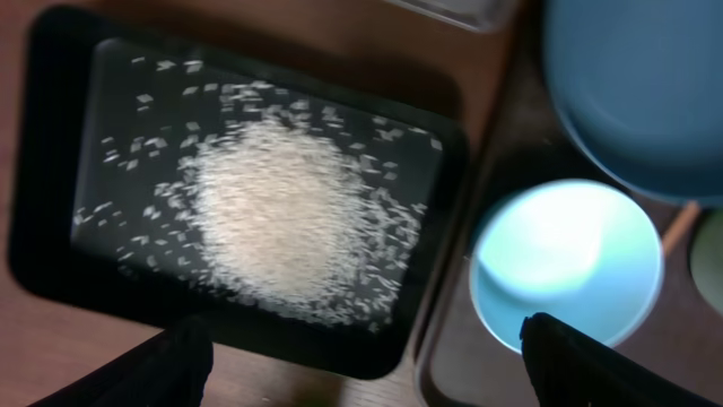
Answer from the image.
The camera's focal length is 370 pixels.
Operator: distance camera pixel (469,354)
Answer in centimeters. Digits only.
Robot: 29.3
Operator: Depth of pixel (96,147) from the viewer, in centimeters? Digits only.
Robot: 25.8
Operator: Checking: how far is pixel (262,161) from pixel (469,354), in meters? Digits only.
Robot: 0.219
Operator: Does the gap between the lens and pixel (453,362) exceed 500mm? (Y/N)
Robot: N
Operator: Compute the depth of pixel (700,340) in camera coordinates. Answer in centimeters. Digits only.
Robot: 29.0
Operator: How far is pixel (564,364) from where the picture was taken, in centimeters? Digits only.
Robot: 7.7
